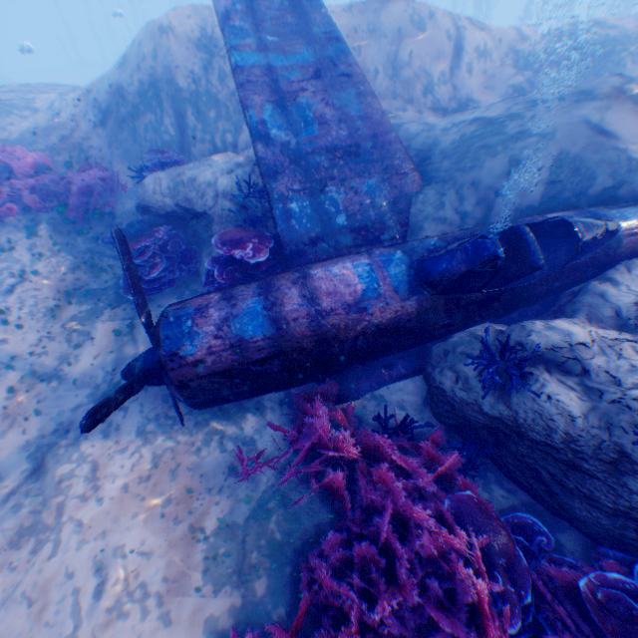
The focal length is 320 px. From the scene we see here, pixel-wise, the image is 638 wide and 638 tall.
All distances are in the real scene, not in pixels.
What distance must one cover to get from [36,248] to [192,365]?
626cm

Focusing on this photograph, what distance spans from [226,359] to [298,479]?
1.56m

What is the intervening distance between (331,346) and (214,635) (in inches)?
110

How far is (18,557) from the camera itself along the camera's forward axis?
10.5 feet

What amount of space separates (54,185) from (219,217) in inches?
172

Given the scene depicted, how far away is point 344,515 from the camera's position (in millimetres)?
3492

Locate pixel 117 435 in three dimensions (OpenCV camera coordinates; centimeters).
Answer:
(-263, 151, 416)

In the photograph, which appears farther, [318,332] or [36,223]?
[36,223]

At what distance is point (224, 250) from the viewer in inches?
185

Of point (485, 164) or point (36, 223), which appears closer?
point (485, 164)

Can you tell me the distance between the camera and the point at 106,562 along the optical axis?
3184 mm

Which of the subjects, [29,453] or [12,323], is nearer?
[29,453]

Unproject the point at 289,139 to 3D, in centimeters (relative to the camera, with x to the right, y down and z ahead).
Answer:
(-48, -291, 516)

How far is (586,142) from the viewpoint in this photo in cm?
434

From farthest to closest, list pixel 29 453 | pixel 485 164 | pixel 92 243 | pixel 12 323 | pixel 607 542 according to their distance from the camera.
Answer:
pixel 92 243 → pixel 12 323 → pixel 485 164 → pixel 29 453 → pixel 607 542

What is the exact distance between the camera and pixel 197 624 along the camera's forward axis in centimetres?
286

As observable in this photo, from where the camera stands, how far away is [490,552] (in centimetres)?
291

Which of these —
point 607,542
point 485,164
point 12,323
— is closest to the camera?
point 607,542

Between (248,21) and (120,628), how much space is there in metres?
8.21

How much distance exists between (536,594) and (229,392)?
3.54 m

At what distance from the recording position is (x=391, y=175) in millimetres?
5297

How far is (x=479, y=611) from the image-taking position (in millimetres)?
2566

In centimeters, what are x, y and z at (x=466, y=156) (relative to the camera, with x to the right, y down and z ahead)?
(237, -263, 515)
